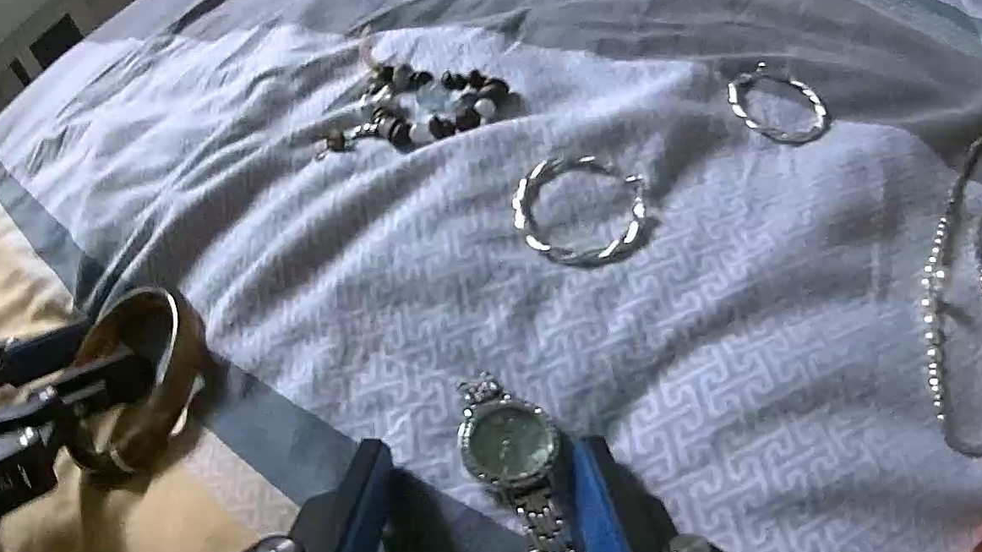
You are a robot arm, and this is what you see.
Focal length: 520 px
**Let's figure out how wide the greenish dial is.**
It measures about 0.020 m.

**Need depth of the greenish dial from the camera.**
It's roughly 0.116 m from the lens.

